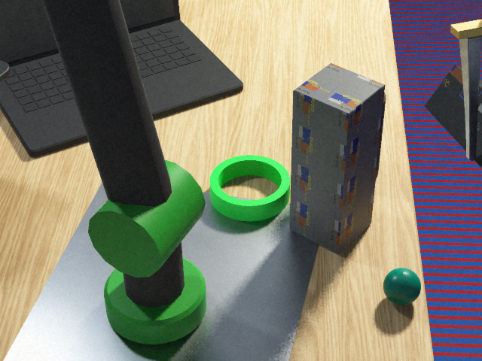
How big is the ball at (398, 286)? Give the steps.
True span ≈ 3.9 cm
Edge pixels: (382, 286), (420, 286)
Span in the image = 420 − 382 = 38 px
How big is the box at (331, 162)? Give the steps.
True span ≈ 20.7 cm
Edge pixels: (323, 246), (341, 67)
Span in the image = √((341 − 323)² + (246 − 67)²) = 180 px
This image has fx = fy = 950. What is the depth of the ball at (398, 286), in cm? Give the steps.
Depth = focal length × true span ÷ span in the image = 950 × 3.9 ÷ 38 = 97.5 cm
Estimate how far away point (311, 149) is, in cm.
101.1
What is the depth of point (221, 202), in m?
1.117
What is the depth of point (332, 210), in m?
1.040
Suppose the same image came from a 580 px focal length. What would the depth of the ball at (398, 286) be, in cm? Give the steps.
Depth = focal length × true span ÷ span in the image = 580 × 3.9 ÷ 38 = 59.5 cm
